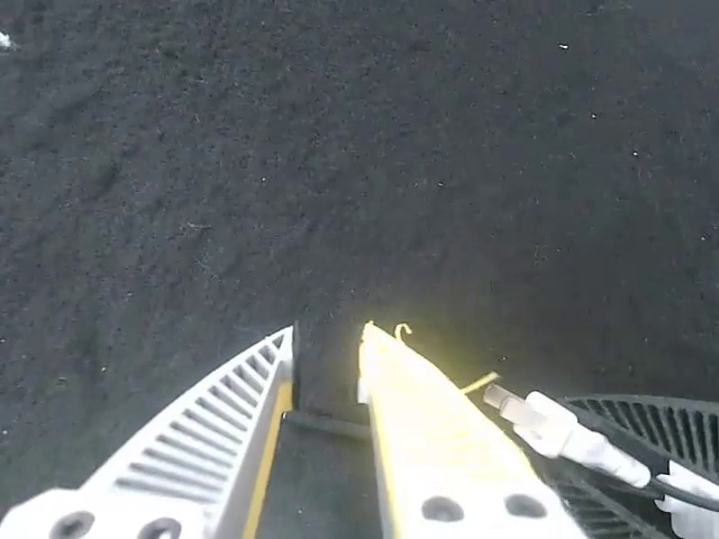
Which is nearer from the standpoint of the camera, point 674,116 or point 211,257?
point 211,257

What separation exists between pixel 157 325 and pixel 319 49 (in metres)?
0.139

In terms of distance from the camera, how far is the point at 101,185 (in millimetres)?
199

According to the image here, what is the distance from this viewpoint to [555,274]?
0.205 m

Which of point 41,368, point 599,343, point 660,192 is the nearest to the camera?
point 41,368

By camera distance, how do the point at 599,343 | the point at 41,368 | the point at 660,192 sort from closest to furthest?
the point at 41,368 → the point at 599,343 → the point at 660,192

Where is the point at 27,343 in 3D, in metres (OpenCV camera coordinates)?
(-0.111, 0.028, 0.178)

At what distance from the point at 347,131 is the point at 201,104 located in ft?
0.204

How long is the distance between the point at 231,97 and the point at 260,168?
3.7 centimetres

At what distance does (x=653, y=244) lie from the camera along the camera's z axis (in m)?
0.213

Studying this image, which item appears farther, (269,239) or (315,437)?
(269,239)

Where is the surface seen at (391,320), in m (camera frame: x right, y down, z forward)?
(0.017, 0.022, 0.192)

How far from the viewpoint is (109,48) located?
0.724 feet

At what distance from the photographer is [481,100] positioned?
0.230m

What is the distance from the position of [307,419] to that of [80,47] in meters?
0.182

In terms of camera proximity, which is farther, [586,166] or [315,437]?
[586,166]

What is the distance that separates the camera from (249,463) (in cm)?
9.4

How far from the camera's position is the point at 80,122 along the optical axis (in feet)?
0.680

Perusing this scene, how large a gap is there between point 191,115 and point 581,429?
0.603ft

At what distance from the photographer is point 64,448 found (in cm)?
16.8

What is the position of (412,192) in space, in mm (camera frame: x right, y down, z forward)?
(27, -29, 211)

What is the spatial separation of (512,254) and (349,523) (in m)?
0.117

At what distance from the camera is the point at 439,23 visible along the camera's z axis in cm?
24.4
